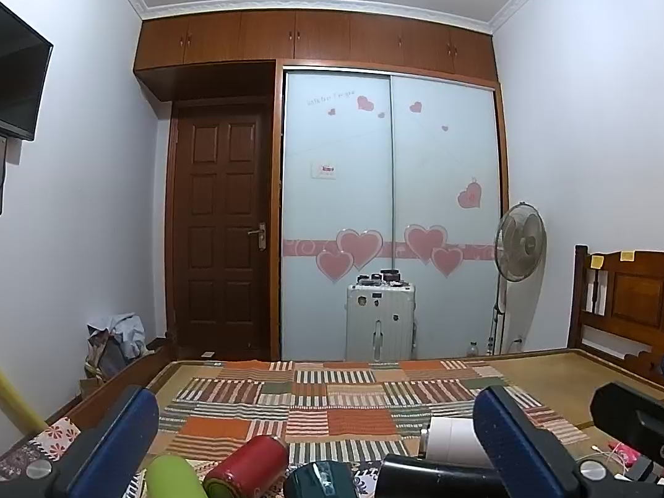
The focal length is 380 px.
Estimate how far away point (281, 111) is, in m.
2.207
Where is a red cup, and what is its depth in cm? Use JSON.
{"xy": [247, 472], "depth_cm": 36.7}
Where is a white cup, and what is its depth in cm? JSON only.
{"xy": [456, 442], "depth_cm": 38.5}
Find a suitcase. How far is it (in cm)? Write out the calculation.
Pixel: (380, 320)
Endpoints: (347, 321), (413, 323)
Apparent span = sqrt((413 - 347)**2 + (323 - 321)**2) = 66 px
Real span ~ 35.4 cm
Distance = focal length * real span / apparent span = 380 * 35.4 / 66 = 203.8 cm
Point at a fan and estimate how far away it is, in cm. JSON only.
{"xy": [519, 245], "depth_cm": 181.8}
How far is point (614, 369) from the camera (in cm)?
122.6
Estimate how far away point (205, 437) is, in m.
0.876
